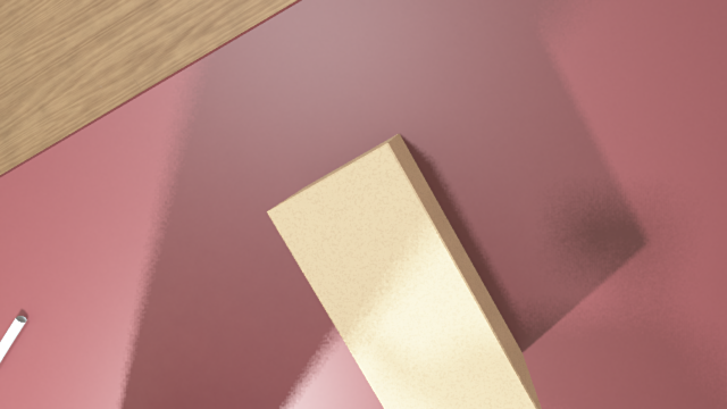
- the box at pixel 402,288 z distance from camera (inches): 9
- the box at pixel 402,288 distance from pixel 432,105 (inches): 4
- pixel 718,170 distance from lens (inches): 11
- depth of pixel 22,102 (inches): 45
